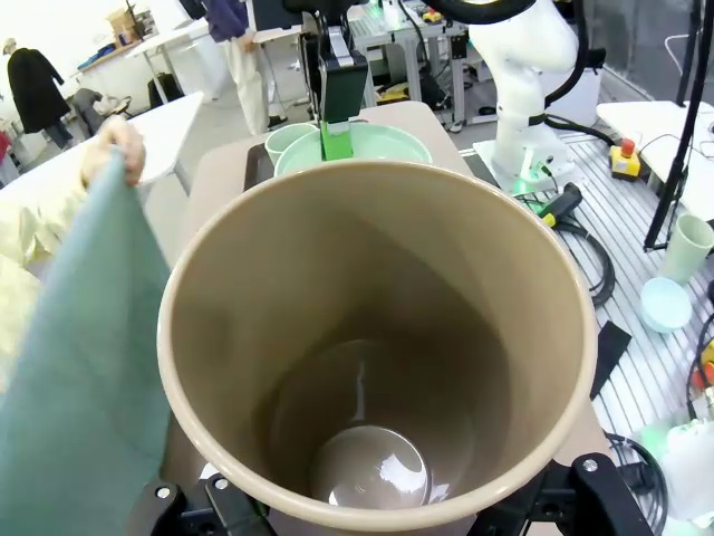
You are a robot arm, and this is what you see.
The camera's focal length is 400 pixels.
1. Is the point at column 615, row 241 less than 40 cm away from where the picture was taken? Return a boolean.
false
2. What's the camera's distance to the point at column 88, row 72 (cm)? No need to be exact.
Approximately 334 cm.
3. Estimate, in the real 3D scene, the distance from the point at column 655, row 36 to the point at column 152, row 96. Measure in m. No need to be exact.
Roughly 4.75 m.
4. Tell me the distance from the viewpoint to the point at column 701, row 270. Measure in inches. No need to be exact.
Somewhere near 26 in.
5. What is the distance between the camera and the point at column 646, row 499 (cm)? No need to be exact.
Maybe 41 cm.
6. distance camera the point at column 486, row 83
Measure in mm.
About 2906 mm.
